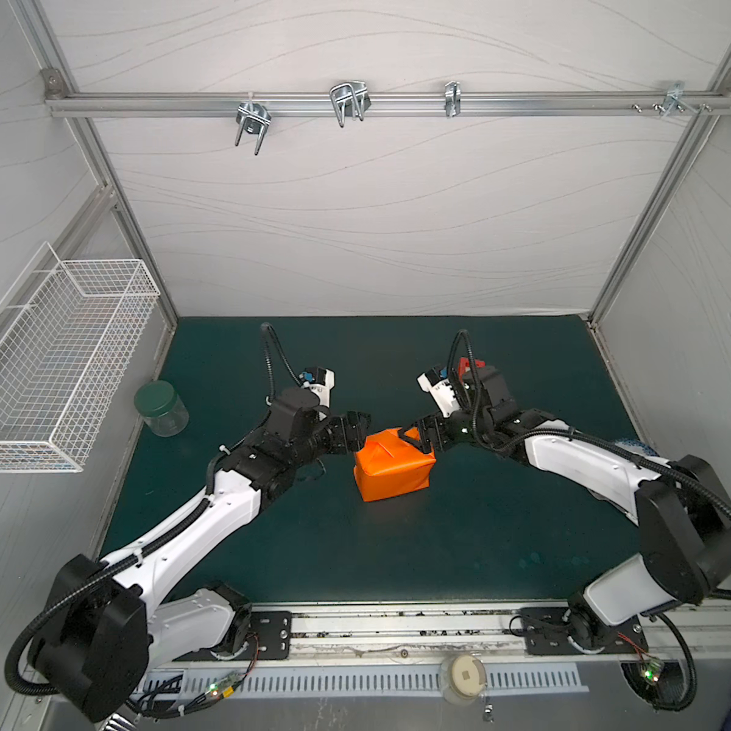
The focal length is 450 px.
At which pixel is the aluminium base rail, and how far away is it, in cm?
(434, 634), 76.5 cm
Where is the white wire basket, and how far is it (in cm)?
(35, 386), 70.0 cm
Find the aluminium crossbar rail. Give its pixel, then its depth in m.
(703, 103), 0.816 m
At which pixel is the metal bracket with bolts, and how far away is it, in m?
(675, 100), 0.786 m
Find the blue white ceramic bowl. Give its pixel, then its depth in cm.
(633, 445), 93.9 cm
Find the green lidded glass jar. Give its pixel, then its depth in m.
(166, 413), 0.940 m
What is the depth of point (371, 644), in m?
0.74
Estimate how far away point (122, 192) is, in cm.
97.2
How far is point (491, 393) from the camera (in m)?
0.70
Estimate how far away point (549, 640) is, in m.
0.74
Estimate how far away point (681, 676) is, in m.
0.72
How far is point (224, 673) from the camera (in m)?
0.71
